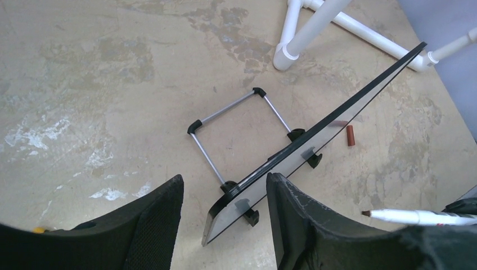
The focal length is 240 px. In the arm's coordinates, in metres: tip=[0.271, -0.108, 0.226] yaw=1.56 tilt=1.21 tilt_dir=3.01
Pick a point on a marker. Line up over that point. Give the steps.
Marker: pixel (423, 217)
Where the gripper would land: (187, 204)
Error right in the picture ≈ 0.117 m
Error up in the picture ≈ -0.025 m
Picture right, in the arm's axes = (cos(yaw), sin(yaw)) = (cos(1.56), sin(1.56)) = (0.011, 1.000)
Picture up, in the arm's axes = (-sin(yaw), cos(yaw)) = (-1.000, 0.011)
Move = error right · picture right + error up · picture up = 0.117 · (0.011, 1.000) + (-0.025) · (-1.000, 0.011) = (0.026, 0.117) m
Target = tip + move = (0.271, -0.108) + (0.026, 0.117) = (0.297, 0.009) m
Length of the move = √(0.026² + 0.117²) = 0.120 m
Lined up to begin with (within 0.02 m)? 0.120 ≥ 0.02, so no
